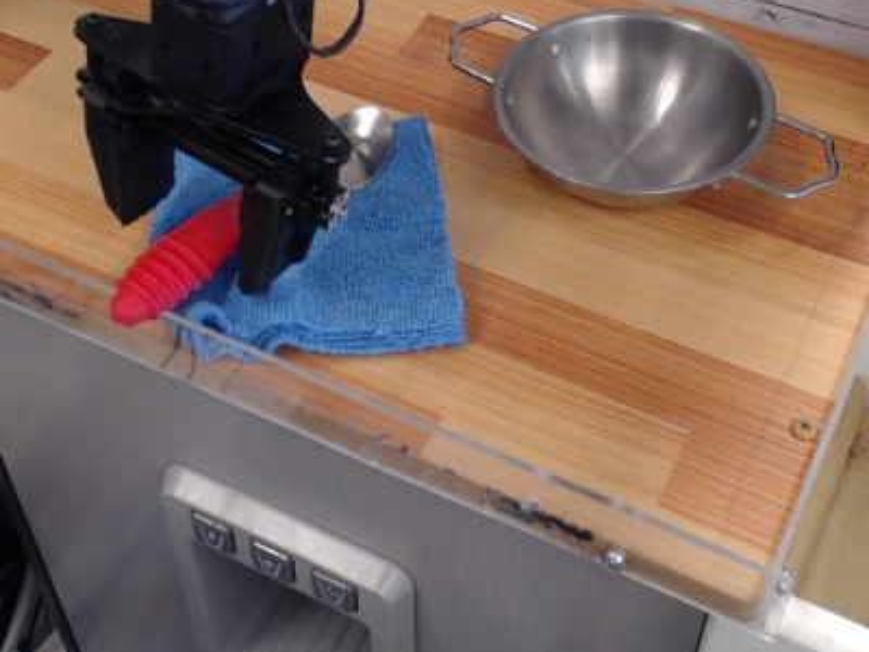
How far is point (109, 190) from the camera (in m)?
0.437
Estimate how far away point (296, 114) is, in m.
0.392
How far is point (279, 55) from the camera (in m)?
0.400
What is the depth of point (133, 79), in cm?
41.9
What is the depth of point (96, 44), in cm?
40.9
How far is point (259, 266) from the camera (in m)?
0.412
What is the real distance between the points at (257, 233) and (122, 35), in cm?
7.6
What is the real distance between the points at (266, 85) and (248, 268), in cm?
5.9
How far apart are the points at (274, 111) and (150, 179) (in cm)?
7.5
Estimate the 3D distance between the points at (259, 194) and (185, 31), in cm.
5.3
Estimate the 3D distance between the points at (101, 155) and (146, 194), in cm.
2.7
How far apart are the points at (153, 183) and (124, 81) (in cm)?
4.7
